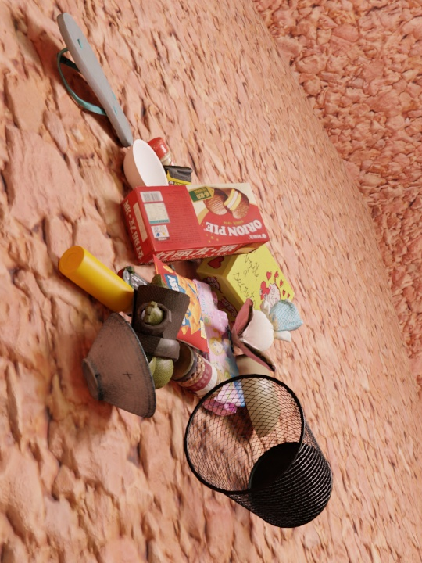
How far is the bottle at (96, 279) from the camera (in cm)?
97.2
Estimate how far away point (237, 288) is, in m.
1.306
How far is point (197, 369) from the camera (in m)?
1.076
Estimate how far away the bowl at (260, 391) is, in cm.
127.2
